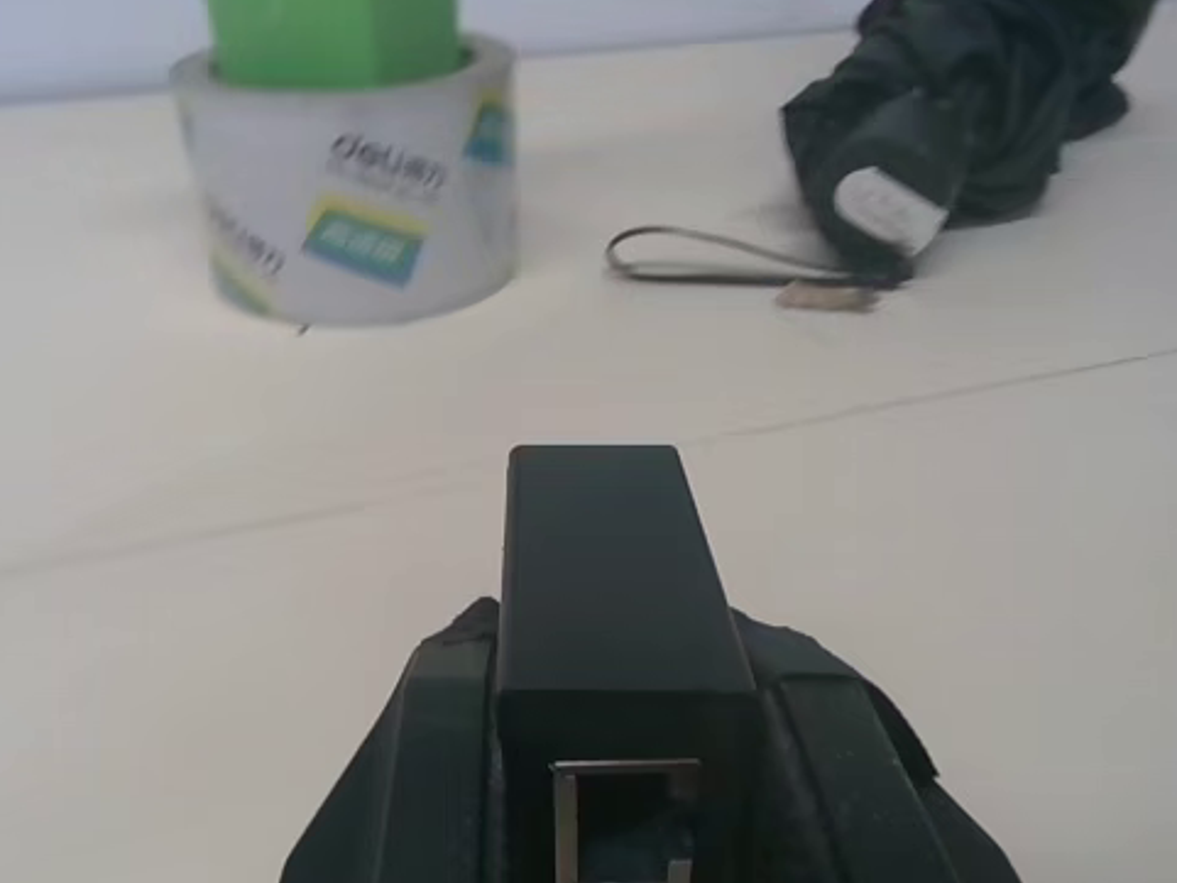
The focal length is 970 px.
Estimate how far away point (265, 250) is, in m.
0.257
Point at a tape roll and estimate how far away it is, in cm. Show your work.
Location: (360, 209)
Edges: (204, 194), (512, 175)
Size in the image = sqrt((512 - 204)**2 + (194 - 175)**2) = 309 px
Actual size ~ 8.3 cm
Distance = focal length * actual size / size in the image = 970 * 8.3 / 309 = 26.1 cm
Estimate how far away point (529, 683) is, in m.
0.069
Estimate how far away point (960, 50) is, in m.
0.281
